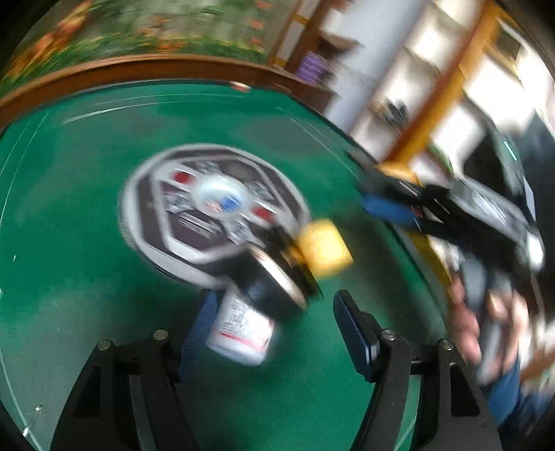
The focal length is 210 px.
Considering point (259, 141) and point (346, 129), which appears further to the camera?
point (346, 129)

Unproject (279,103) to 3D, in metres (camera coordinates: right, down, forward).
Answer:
(0.009, -0.329, 0.466)

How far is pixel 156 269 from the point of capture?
13.0cm

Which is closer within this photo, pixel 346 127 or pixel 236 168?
pixel 236 168

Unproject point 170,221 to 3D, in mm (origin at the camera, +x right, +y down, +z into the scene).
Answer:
(-84, -10, 156)

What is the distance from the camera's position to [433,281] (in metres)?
0.229

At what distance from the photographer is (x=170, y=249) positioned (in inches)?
5.61

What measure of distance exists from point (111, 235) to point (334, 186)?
0.275 m

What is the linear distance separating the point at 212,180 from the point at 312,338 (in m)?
0.169

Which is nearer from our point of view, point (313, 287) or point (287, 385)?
point (287, 385)

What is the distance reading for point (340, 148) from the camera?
40.8cm

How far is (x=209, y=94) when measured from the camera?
358 mm

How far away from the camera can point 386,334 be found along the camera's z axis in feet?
0.237

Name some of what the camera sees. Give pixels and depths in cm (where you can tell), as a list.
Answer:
- black tape roll (273, 288): 11.8 cm
- round dice console (207, 205): 18.1 cm
- yellow tape roll (324, 248): 15.5 cm
- green table (69, 207)
- white bottle (242, 329): 11.5 cm

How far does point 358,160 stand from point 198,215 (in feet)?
1.135

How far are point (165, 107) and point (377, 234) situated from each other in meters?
0.377

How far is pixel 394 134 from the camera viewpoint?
1.133 m

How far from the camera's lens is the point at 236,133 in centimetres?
28.5
